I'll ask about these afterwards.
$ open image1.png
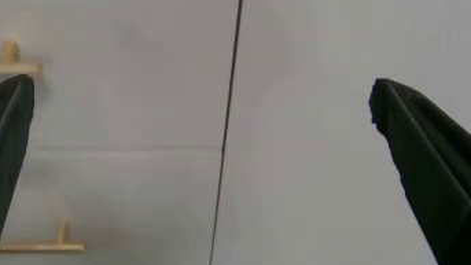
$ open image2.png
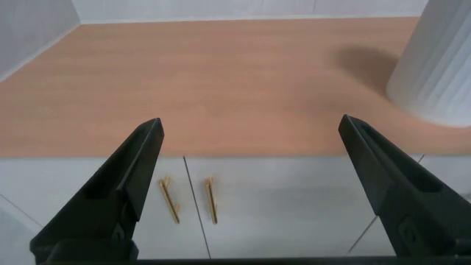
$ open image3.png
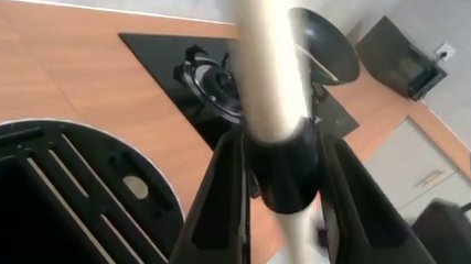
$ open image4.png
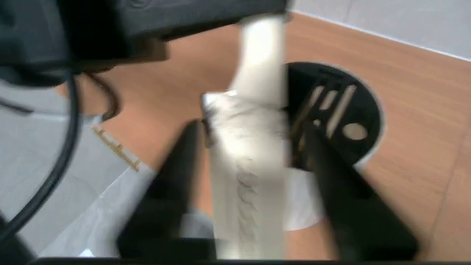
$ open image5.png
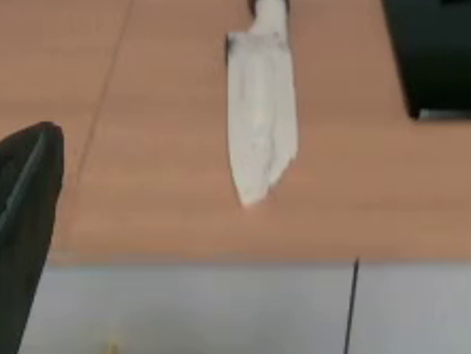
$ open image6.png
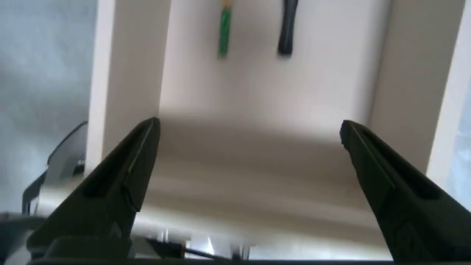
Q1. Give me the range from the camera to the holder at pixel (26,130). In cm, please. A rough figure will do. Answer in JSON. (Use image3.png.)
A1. {"answer_cm": 22}

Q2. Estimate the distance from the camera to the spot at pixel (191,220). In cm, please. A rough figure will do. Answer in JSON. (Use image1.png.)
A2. {"answer_cm": 47}

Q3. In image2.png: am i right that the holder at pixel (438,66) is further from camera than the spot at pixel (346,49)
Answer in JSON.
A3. {"answer": false}

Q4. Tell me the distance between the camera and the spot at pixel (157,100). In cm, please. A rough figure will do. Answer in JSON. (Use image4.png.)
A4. {"answer_cm": 58}

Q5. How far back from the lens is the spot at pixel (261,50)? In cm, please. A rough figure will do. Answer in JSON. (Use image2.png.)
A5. {"answer_cm": 60}

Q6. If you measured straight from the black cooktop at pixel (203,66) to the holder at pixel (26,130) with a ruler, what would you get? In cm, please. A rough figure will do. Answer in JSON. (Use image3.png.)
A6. {"answer_cm": 46}

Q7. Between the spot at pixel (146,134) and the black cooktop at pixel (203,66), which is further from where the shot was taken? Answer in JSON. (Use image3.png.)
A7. {"answer": "black cooktop at pixel (203,66)"}

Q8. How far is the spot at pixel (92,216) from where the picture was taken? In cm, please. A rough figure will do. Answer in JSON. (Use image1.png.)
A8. {"answer_cm": 45}

